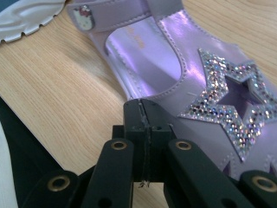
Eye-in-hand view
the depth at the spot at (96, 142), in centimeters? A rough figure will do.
13

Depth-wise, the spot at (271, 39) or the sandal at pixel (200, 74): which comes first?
sandal at pixel (200, 74)

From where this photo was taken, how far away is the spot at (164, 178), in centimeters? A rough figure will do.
8

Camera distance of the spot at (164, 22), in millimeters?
121

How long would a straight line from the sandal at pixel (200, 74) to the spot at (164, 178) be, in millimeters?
66

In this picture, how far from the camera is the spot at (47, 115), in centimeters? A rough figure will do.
14

